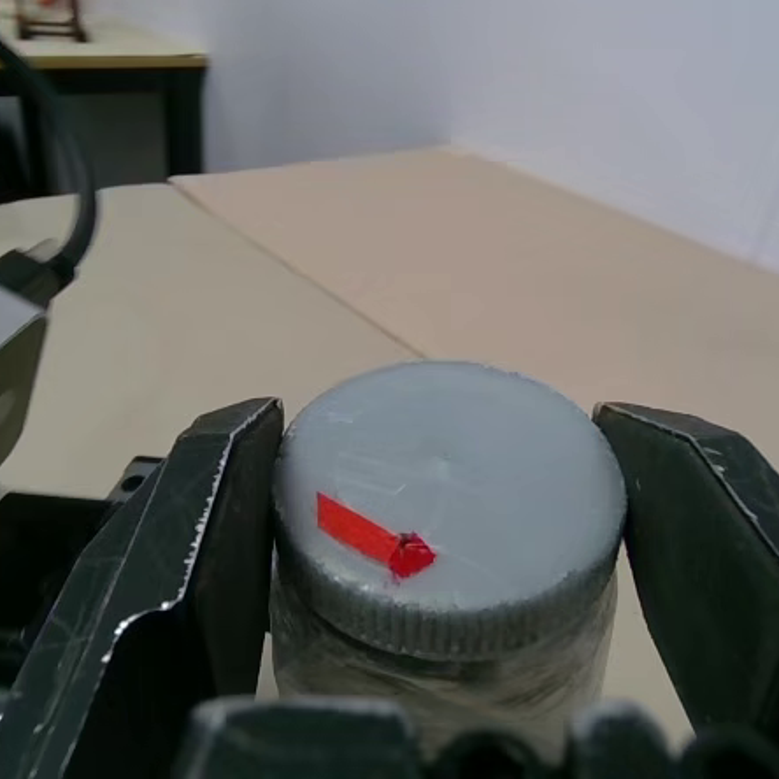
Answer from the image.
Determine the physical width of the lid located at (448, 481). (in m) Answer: 0.043
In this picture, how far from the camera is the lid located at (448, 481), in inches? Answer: 3.5
